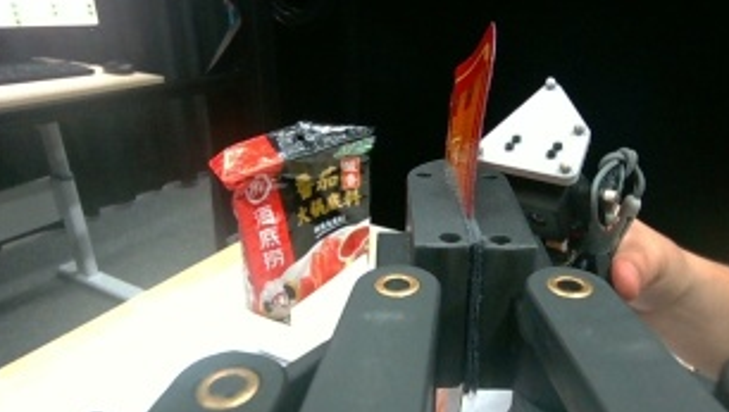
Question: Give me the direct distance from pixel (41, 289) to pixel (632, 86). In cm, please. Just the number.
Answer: 195

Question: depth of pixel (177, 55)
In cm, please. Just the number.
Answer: 261

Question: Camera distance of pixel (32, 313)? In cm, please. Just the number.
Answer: 176

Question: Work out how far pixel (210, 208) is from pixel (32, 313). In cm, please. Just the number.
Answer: 89

